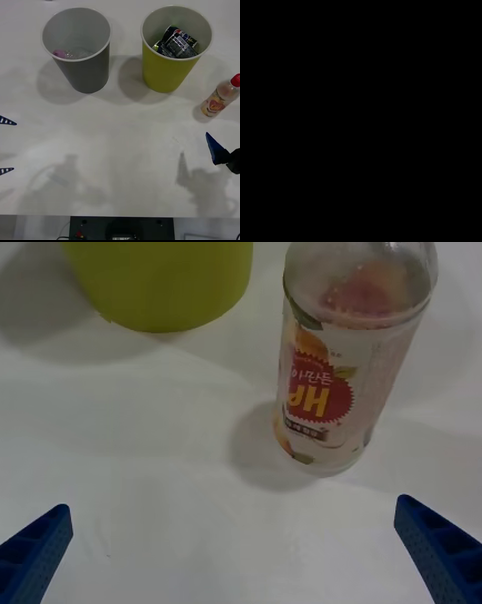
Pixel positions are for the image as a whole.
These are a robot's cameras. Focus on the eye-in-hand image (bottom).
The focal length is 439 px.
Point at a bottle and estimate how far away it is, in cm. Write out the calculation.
Location: (352, 307)
Edge pixels: (285, 255), (423, 315)
Apparent size = sqrt((423 - 285)**2 + (315 - 255)**2) = 150 px
Physical size ~ 6.5 cm
Distance = focal length * physical size / apparent size = 439 * 6.5 / 150 = 19.0 cm
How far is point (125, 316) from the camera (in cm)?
36.7
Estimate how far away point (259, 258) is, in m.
0.428
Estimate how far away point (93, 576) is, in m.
0.256
